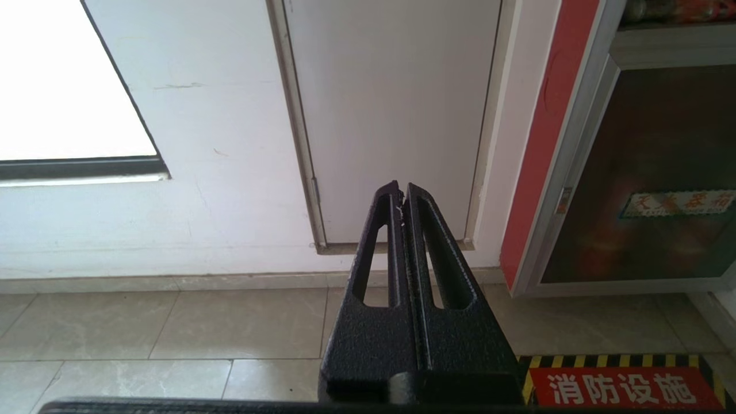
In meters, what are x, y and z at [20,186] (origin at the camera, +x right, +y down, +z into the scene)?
(-1.094, -0.074, 1.167)

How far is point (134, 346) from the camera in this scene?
1.294m

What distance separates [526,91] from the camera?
931mm

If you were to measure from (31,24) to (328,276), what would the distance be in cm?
109.8

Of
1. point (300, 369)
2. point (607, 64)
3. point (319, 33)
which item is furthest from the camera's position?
point (300, 369)

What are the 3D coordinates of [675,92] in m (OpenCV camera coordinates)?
(0.624, -0.236, 0.748)

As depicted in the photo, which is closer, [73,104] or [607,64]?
[607,64]

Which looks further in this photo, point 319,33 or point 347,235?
point 347,235

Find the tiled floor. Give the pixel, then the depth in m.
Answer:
[172, 322], 1.359 m

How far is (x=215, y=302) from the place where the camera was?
1.411 metres

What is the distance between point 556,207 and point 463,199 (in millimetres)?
313

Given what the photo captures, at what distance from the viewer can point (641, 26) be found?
2.266 ft

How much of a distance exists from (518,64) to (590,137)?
242 millimetres

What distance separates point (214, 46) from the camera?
875 millimetres

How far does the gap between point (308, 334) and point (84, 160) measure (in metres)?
0.925

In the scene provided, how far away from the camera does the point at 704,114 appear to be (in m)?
0.778

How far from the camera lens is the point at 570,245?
104.1 centimetres

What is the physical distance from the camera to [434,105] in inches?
39.23
